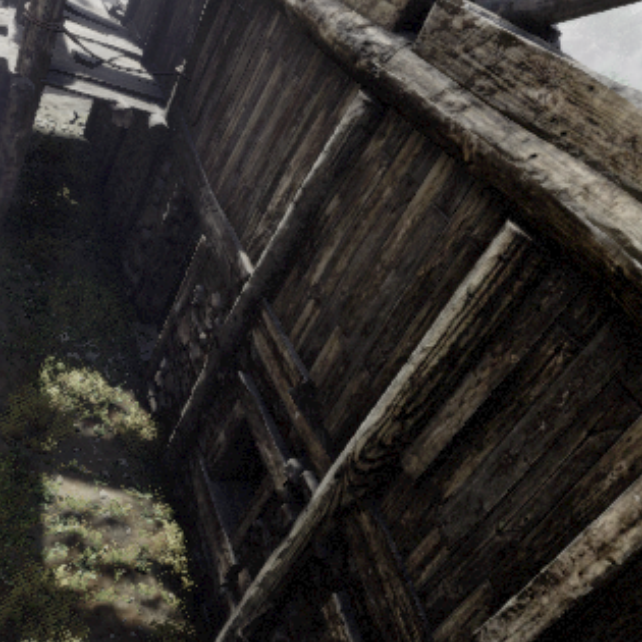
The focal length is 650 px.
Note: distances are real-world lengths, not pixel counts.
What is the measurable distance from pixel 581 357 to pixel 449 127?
1.98 metres

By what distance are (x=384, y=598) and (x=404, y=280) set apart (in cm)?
223

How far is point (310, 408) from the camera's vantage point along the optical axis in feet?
18.2

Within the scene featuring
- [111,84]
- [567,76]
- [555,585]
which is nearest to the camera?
[555,585]

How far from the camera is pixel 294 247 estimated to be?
6.17 m

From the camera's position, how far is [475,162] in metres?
4.45

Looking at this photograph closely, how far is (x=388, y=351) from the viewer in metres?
4.86

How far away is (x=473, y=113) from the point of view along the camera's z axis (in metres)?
4.58

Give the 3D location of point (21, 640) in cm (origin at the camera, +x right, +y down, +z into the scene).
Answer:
(-260, 278, 523)

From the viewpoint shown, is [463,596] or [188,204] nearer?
[463,596]

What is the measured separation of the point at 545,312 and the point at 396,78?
2.51m

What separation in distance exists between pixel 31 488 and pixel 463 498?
4.77 m

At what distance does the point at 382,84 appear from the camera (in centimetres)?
556

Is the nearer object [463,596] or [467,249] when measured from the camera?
[463,596]

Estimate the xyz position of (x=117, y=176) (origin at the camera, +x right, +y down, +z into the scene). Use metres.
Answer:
(-3.84, -2.67, 12.17)

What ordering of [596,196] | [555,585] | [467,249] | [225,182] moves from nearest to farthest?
1. [555,585]
2. [596,196]
3. [467,249]
4. [225,182]

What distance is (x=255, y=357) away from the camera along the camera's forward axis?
20.9 feet

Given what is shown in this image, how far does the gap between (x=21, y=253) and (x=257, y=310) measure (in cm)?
529

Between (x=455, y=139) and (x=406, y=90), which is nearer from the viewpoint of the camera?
(x=455, y=139)

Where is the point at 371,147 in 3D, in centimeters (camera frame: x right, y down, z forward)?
(40, -141, 562)

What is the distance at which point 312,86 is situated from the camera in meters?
6.71

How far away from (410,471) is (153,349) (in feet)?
17.4

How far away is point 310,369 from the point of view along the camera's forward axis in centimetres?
565
